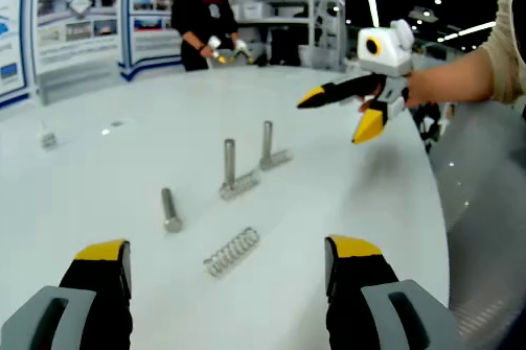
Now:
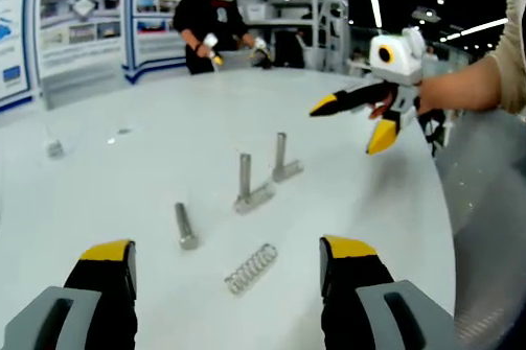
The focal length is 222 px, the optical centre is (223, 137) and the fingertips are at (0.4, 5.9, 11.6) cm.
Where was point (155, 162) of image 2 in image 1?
[145, 152]
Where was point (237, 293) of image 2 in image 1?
[216, 275]
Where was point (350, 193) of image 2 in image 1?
[339, 183]
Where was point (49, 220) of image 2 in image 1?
[41, 208]
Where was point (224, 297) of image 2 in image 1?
[205, 280]
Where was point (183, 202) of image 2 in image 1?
[169, 187]
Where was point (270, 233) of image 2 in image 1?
[255, 219]
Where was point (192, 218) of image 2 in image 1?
[178, 203]
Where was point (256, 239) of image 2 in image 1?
[240, 224]
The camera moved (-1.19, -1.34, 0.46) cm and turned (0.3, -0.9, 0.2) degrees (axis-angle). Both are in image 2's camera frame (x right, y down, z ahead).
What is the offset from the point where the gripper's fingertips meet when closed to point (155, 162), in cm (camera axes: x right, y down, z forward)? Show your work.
Match in image 1: (145, 152)
Lens distortion: small
Without the rotation = (145, 152) rotated by (-0.3, 0.9, -0.2) degrees = (149, 153)
Shift in y = 153 - 162 = -9 px, too small to triangulate
Estimated depth: about 33.4 cm
Right of the camera: about -10.7 cm
Down from the camera: about 3.8 cm
Offset = (right, down, depth) - fingertips = (-10.7, 3.8, 33.4) - (0.4, 5.9, 11.6) = (-11.1, -2.1, 21.8) cm
Between the fingers? no
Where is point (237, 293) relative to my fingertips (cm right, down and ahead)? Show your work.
Match in image 1: (216, 275)
Lens distortion: too large to triangulate
Estimated depth: about 14.1 cm
Right of the camera: about 1.1 cm
Down from the camera: about 12.0 cm
Offset = (right, down, depth) - fingertips = (1.1, 12.0, 14.1) - (0.4, 5.9, 11.6) = (0.7, 6.1, 2.5) cm
Between the fingers? no
